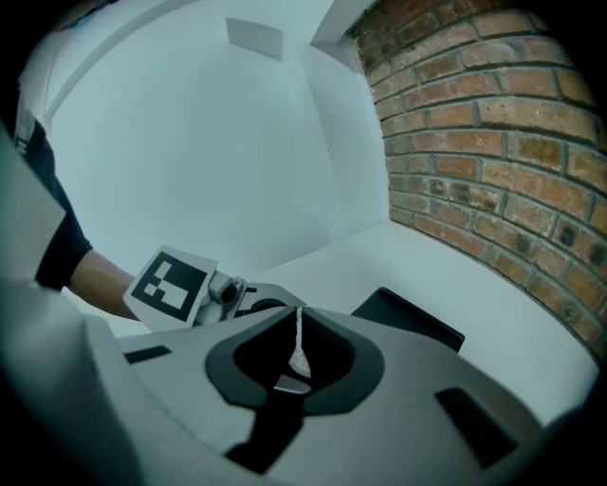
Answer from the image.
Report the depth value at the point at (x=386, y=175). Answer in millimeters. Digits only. 435
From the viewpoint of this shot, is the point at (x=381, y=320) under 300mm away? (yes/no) Yes.
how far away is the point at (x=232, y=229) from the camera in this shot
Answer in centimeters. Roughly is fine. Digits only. 42
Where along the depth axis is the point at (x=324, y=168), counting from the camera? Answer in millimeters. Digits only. 399
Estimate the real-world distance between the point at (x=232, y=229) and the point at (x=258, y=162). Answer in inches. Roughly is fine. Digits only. 8
